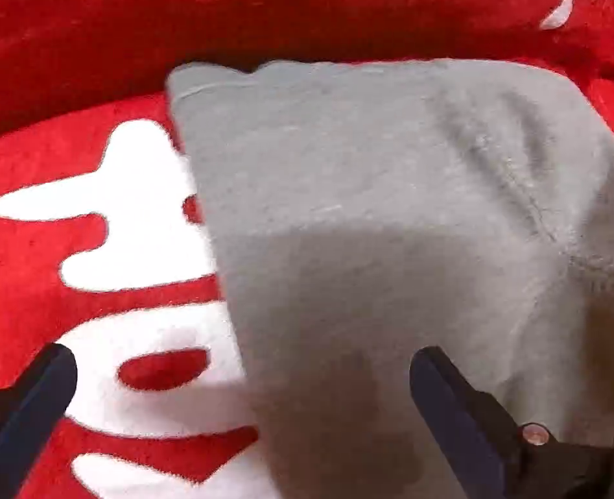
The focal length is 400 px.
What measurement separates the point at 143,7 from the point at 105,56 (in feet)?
0.134

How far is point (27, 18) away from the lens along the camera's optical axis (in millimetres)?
124

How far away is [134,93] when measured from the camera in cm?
21.8

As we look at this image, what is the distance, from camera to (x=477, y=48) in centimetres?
24.8

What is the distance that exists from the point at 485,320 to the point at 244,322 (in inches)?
4.17

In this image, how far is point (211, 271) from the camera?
7.88 inches

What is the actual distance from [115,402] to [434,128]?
0.771ft

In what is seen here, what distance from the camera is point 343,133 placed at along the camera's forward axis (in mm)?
215

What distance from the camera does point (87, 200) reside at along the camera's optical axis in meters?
0.201

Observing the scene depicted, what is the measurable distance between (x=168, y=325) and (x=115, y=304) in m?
0.030

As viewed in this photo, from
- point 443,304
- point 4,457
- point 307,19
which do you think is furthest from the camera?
point 307,19

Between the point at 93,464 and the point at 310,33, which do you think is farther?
the point at 310,33

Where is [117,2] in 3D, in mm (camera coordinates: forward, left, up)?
(139, 81, 111)

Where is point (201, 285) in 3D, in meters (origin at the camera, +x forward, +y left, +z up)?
(0.197, 0.053, -0.018)

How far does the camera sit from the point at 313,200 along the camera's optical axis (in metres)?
0.200

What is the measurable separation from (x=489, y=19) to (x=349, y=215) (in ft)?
0.552

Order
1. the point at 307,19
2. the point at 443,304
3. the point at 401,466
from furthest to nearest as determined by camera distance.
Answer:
the point at 307,19 → the point at 443,304 → the point at 401,466

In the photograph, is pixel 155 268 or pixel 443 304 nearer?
pixel 443 304

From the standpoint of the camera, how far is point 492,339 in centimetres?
16.1

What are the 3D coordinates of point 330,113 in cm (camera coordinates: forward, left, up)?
(21.8, -1.5, 7.6)

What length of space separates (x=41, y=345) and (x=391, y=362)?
6.80 inches

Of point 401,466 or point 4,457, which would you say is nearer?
point 4,457

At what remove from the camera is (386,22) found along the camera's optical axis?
205mm
